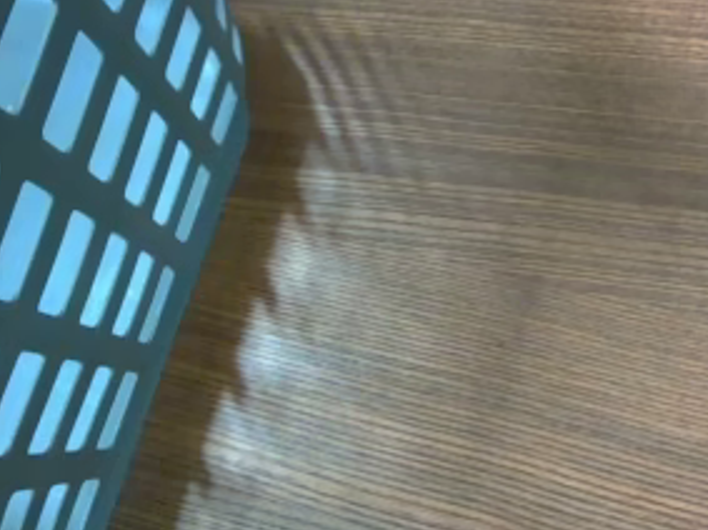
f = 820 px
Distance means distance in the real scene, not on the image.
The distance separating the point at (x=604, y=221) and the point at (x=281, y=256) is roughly 125 mm.
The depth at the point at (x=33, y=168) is 207 mm.
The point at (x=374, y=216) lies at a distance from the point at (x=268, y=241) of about 44 mm.
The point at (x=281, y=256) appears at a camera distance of 325 mm.
